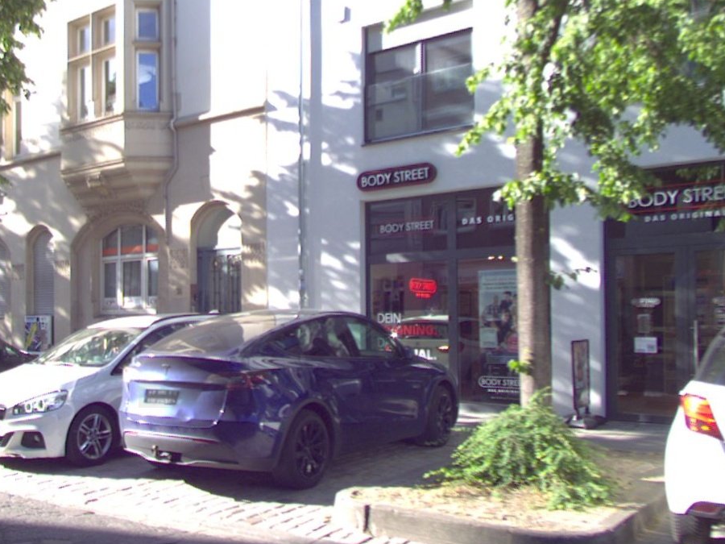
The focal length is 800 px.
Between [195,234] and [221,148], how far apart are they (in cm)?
175

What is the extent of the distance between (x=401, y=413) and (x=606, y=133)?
11.3 feet

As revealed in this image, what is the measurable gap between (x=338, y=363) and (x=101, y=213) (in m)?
10.8

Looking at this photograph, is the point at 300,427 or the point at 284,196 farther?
the point at 284,196

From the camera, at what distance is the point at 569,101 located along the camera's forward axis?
7071 mm

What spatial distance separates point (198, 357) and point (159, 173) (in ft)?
32.3

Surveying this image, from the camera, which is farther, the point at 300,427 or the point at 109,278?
the point at 109,278

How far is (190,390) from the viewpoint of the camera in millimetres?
6793

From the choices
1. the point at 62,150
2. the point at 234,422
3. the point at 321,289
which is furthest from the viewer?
the point at 62,150

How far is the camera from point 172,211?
16.0 m

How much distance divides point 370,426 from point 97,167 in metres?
10.4

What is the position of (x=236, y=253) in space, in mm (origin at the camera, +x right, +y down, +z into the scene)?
(-2433, -356, 15397)

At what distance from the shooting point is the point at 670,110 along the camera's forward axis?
8312mm

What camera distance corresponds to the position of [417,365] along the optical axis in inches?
366

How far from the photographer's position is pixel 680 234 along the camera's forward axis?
38.2 ft

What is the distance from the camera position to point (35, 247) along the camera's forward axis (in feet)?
60.8

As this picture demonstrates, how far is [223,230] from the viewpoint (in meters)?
15.6

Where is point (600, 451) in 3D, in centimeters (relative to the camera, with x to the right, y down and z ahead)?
(180, 136, 669)

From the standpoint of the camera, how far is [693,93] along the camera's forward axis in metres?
7.19

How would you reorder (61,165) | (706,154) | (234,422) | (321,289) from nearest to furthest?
(234,422), (706,154), (321,289), (61,165)

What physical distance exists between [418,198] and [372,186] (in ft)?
2.63

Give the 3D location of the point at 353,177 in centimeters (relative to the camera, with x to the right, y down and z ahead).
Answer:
(-20, -155, 1396)

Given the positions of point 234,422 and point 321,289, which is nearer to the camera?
point 234,422
